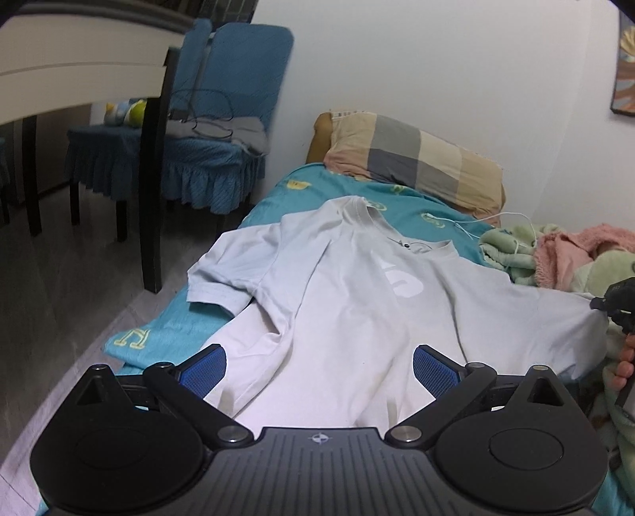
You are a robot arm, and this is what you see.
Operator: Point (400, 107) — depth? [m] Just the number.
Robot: 1.050
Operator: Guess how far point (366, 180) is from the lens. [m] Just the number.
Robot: 0.857
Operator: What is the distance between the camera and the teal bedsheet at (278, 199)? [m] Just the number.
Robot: 0.608
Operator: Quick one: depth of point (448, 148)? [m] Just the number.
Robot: 0.955
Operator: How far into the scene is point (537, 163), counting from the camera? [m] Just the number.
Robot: 1.049
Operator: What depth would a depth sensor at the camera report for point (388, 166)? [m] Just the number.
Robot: 0.892
